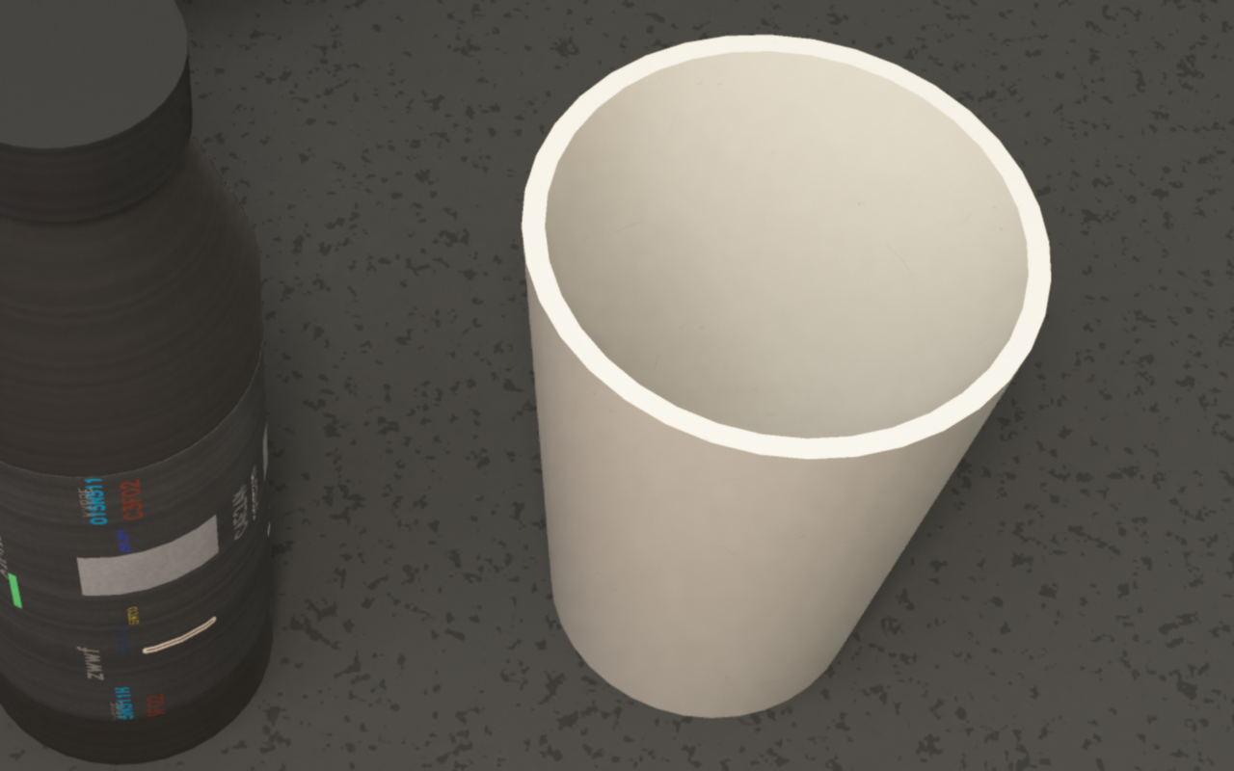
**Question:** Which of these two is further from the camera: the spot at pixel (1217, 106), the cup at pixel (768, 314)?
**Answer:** The spot at pixel (1217, 106) is further.

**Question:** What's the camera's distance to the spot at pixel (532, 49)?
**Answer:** I'd estimate 18.7 inches.

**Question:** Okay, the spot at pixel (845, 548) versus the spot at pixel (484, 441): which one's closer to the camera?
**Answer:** The spot at pixel (845, 548), I think.

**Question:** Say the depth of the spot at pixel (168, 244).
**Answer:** About 11.8 inches.

